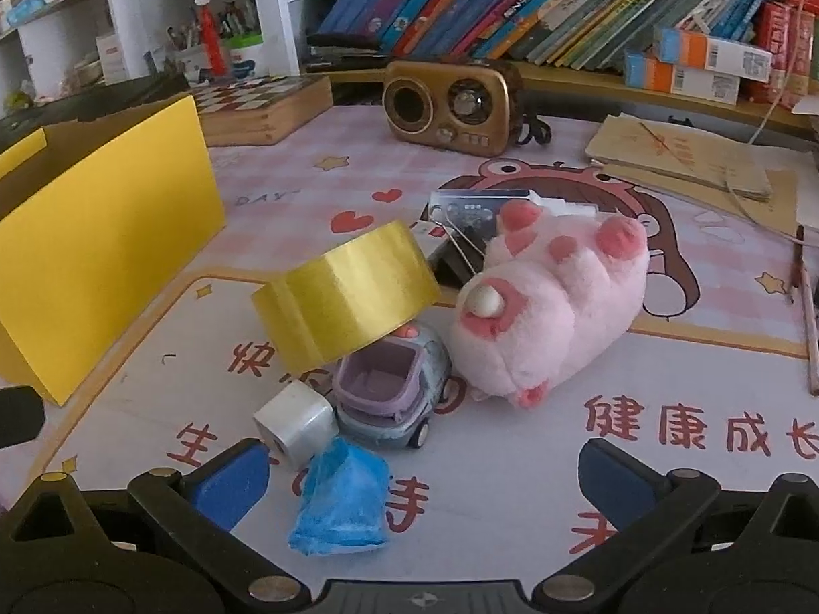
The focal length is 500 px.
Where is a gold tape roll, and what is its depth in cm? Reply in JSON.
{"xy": [346, 299], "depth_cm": 20.4}
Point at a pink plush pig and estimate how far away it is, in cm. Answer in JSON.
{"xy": [554, 301], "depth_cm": 20.1}
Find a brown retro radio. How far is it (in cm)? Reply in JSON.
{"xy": [453, 104], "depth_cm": 41.8}
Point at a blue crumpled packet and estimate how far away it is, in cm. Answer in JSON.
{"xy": [344, 499], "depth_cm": 17.5}
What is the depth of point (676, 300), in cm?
28.2
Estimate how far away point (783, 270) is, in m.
0.296
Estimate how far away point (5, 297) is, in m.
0.203
